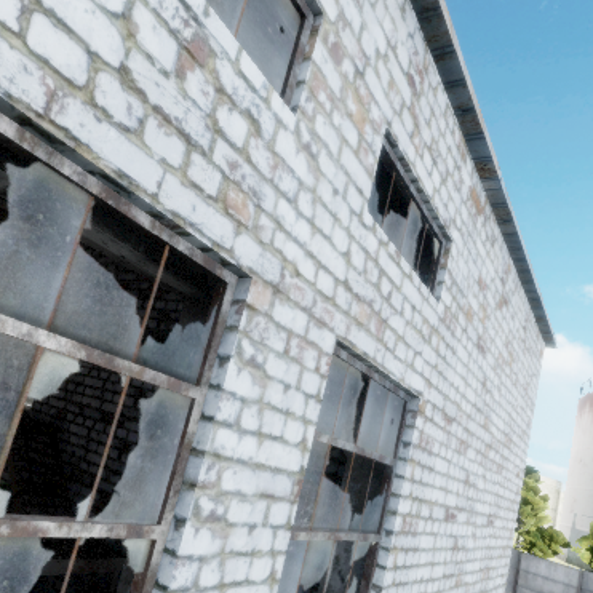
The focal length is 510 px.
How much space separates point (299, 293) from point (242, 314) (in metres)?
0.86

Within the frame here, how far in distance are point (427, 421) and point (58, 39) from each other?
7.11m

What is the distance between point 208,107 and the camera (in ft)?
12.1

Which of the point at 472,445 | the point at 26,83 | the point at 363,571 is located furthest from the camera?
the point at 472,445

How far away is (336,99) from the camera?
5198 millimetres

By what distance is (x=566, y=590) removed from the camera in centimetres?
2810

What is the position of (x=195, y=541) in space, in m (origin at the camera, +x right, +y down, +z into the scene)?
(-0.77, 1.88, 3.67)

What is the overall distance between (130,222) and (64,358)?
11914mm

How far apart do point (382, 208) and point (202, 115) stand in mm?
6990

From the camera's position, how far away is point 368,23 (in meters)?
5.68

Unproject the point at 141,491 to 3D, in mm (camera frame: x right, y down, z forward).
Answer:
(-3440, 4330, 10598)

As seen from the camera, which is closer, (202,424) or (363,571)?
(202,424)

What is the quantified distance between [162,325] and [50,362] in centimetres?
440

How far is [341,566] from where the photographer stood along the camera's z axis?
25.2 feet

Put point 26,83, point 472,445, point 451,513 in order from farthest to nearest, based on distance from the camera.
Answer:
point 472,445 → point 451,513 → point 26,83

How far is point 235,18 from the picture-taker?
673cm

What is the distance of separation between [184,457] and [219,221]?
1.81 m

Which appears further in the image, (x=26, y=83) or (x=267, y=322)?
(x=267, y=322)

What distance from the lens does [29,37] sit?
255cm

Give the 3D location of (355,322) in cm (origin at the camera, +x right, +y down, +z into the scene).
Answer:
(62, 31, 579)

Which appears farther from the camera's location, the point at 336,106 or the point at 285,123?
the point at 336,106

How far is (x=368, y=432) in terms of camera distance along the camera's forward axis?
27.3 feet

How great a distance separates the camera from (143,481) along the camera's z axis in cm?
1068
